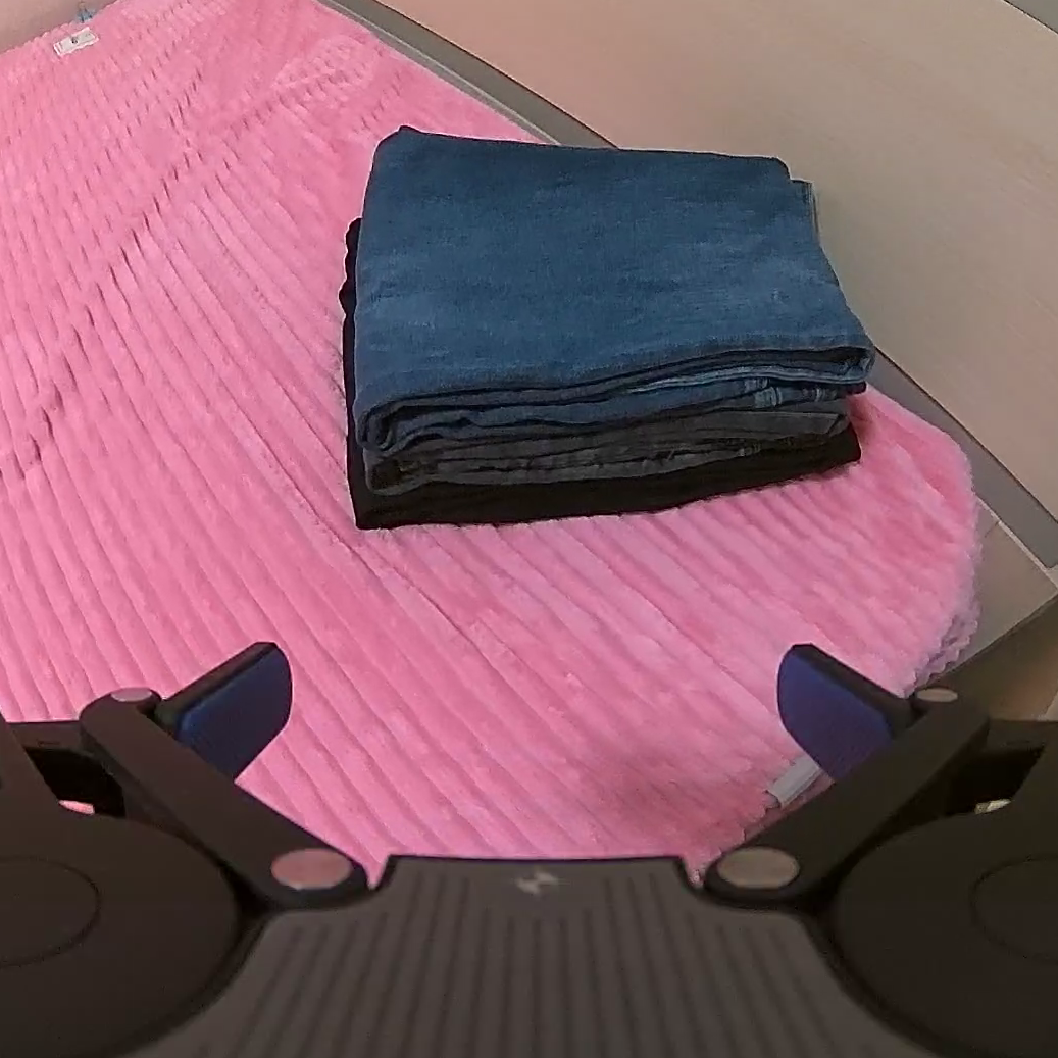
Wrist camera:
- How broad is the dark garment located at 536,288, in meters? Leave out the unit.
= 0.307
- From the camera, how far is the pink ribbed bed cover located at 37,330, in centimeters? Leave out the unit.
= 52.3
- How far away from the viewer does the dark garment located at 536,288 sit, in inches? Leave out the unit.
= 17.6
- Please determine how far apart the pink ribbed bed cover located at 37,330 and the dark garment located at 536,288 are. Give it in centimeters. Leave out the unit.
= 42.8
